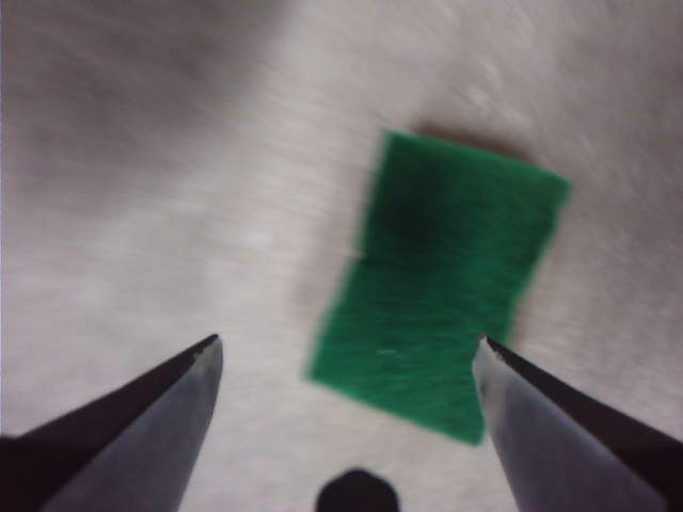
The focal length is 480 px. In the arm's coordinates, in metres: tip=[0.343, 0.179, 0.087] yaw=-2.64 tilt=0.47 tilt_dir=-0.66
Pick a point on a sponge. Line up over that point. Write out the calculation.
Sponge: at (461, 219)
Spot straight below the gripper: (373, 330)
Offset right in the picture ≈ 0.032 m
Offset up in the picture ≈ 0.042 m
Picture right, in the arm's axes = (cos(yaw), sin(yaw)) = (cos(-2.64), sin(-2.64)) = (-0.877, -0.481)
Picture up, in the arm's axes = (-sin(yaw), cos(yaw)) = (0.481, -0.877)
Move = offset right × picture right + offset up × picture up = 0.032 × (-0.877, -0.481) + 0.042 × (0.481, -0.877) = (-0.008, -0.052) m
New position = tip + move = (0.343, 0.179) + (-0.008, -0.052) = (0.335, 0.127) m
Distance to move = √((-0.008)² + (-0.052)²) = 0.053 m
Already lined up (within 0.02 m)? 0.053 ≥ 0.02, so no
